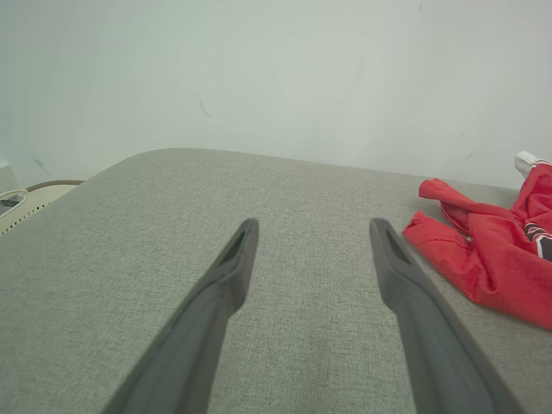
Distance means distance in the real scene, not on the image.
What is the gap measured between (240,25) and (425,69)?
1.093ft

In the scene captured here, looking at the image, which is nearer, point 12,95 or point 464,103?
point 464,103

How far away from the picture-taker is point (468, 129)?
0.491 m

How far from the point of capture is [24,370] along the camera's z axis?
168 mm

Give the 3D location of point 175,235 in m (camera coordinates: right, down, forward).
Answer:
(-0.087, 0.025, 0.258)

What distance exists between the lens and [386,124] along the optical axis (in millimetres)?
515

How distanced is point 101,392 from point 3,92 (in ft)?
2.513

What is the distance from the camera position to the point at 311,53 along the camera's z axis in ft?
1.580

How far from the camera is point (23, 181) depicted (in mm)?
740

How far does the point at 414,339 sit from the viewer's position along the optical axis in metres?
0.067

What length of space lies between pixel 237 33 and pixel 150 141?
0.289 meters

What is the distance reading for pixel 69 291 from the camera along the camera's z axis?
0.211 metres

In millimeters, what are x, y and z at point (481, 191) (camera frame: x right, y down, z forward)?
(288, -22, 361)

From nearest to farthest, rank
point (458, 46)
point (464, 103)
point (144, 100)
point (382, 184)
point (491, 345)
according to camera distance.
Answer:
point (491, 345), point (382, 184), point (458, 46), point (464, 103), point (144, 100)

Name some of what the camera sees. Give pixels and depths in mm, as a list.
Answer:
- jersey (545, 270): 172 mm

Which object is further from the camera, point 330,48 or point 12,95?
point 12,95

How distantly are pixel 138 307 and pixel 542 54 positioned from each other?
0.672 meters

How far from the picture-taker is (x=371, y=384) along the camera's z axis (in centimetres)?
15.6
